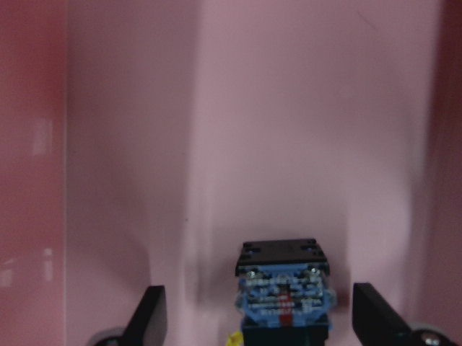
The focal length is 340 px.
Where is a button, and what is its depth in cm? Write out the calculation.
Location: (283, 289)
Endpoints: (238, 292), (334, 292)
Size in pixels = 334 - 238 = 96 px
Actual size: about 3.5 cm
Depth = focal length * actual size / size in pixels = 340 * 3.5 / 96 = 12.4 cm
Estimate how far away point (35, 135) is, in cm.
13.7
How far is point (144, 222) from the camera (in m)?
0.152
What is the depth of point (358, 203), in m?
0.144
